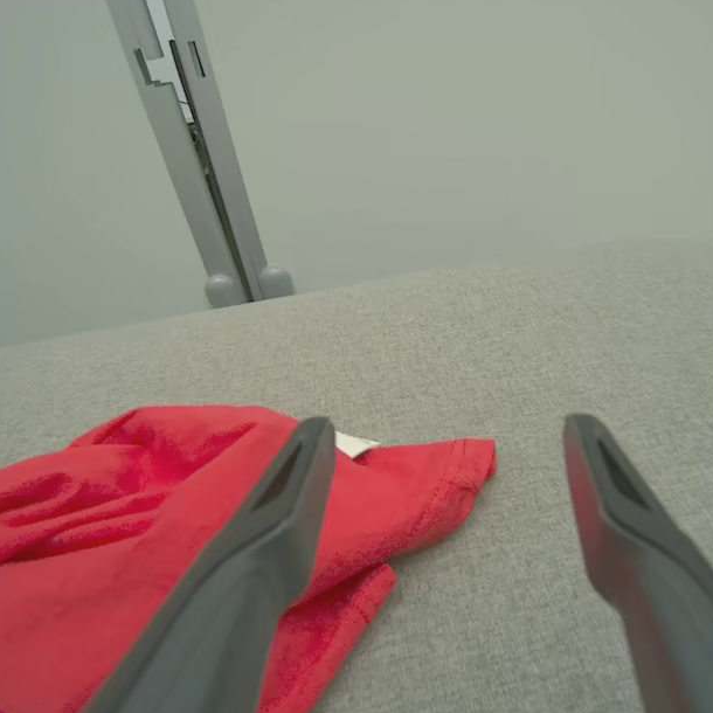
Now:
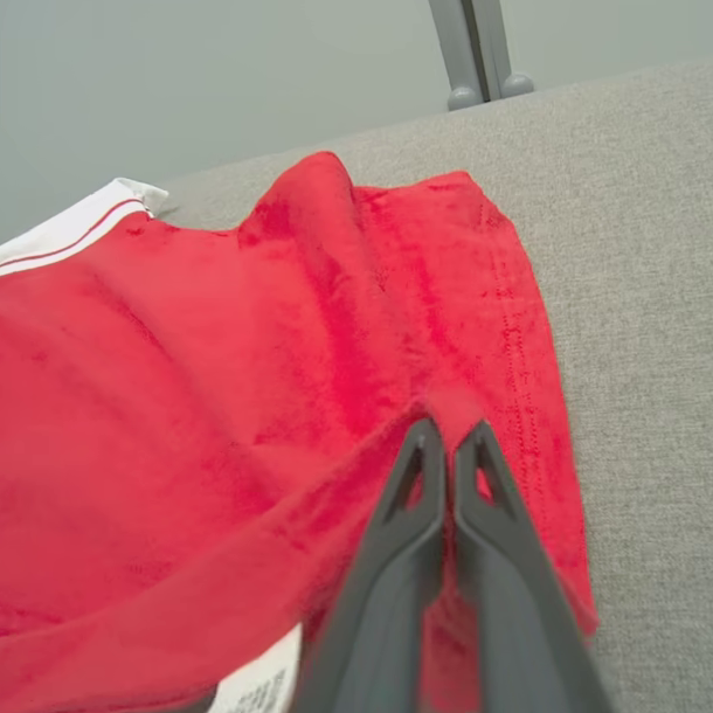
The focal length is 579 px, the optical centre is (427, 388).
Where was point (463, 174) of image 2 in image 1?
[139, 409]
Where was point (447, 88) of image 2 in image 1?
[203, 274]
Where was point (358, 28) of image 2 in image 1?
[107, 218]
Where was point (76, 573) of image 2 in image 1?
out of view
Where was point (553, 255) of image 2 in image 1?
hidden
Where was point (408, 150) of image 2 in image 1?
[112, 363]
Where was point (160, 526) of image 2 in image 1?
out of view
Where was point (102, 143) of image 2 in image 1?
out of view
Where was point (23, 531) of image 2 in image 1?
out of view
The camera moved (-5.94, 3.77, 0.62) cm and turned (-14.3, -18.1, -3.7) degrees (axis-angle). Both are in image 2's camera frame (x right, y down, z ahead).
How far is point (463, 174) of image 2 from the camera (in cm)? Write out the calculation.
Match in image 1: (139, 409)
Lens distortion: small
Corrected for the turn = (139, 409) rotated by (14.3, 18.1, 3.7) degrees = (342, 255)
Parallax in x = 342 − 463 = -121 px
Pixels from centre = 342 − 427 = -85 px
Depth = (focal length × move right − pixels from centre × move ahead) ÷ parallax = (579 × (-5.94) − (-85) × 0.62) ÷ (-121) = (-3439.26 − (-52.7)) ÷ (-121) = -3386.56 ÷ (-121) = 28.0 cm
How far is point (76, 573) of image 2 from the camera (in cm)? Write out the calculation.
Match in image 1: out of view, so can't triangulate
Depth by eye ≈ 21.5 cm
